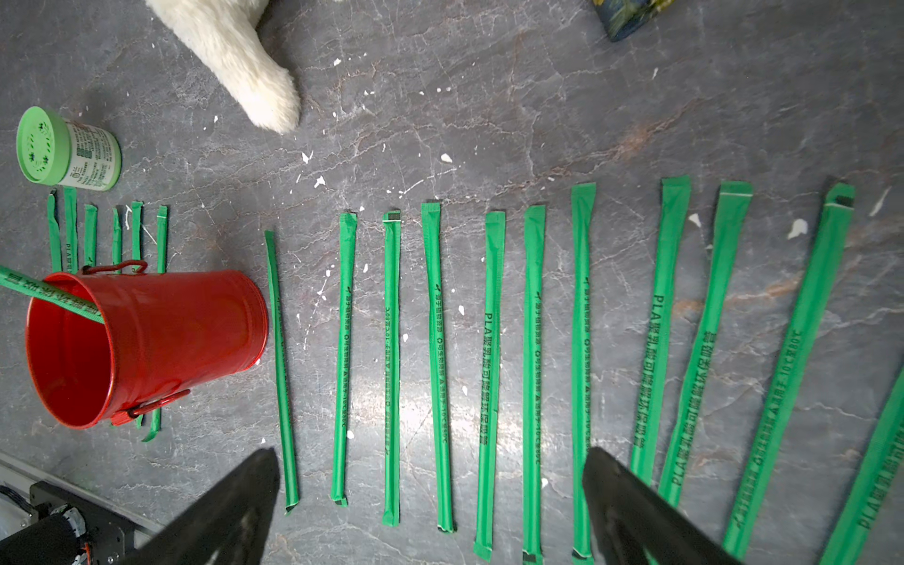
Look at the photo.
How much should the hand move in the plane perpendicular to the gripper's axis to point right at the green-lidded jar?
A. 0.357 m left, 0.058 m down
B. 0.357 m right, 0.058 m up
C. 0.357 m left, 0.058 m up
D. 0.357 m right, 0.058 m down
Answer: C. 0.357 m left, 0.058 m up
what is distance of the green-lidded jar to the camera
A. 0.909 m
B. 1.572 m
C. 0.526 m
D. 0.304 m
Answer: D. 0.304 m
